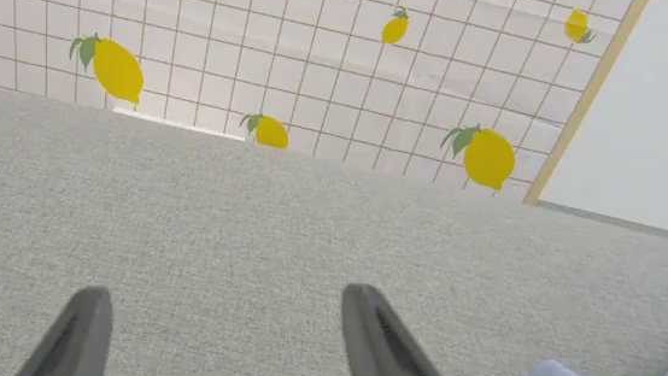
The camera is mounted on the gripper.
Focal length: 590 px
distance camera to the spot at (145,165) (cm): 34.5
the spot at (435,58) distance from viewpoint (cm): 91.7
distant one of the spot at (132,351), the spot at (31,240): spot at (31,240)
